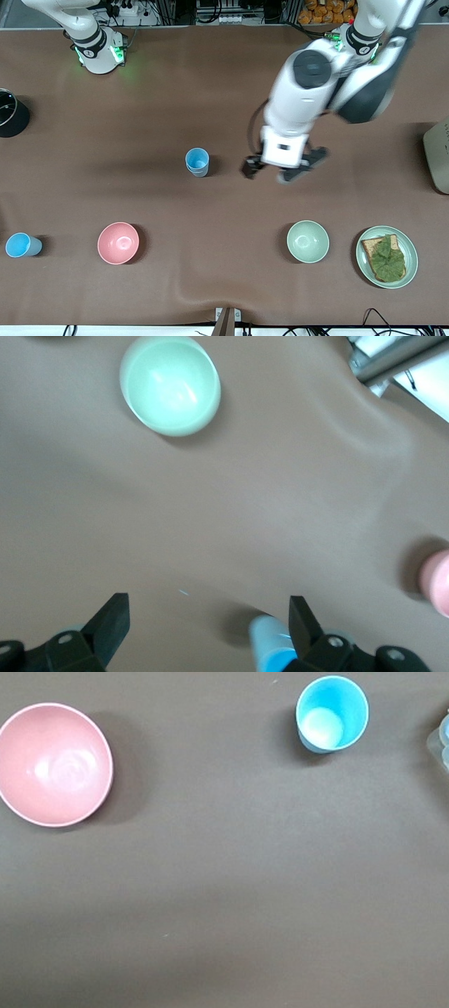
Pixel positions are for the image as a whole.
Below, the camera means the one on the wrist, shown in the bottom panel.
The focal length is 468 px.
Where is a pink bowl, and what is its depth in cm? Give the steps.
Location: (53, 764)
Edge pixels: (52, 703), (52, 827)
Span in the image = 827 - 703 = 124 px
Real span: about 13.7 cm
Distance from the camera = focal length * real span / span in the image = 468 * 13.7 / 124 = 51.7 cm
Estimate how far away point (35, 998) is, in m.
0.596
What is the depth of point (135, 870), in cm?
57.9
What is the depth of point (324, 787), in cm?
57.2
